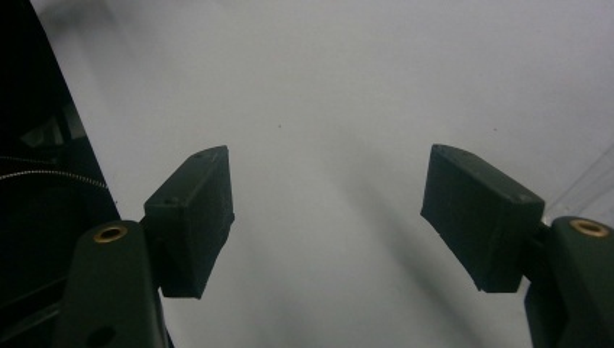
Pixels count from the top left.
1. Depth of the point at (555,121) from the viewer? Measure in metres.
0.14 m
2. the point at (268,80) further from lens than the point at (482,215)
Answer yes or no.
yes
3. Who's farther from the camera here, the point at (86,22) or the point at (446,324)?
the point at (86,22)
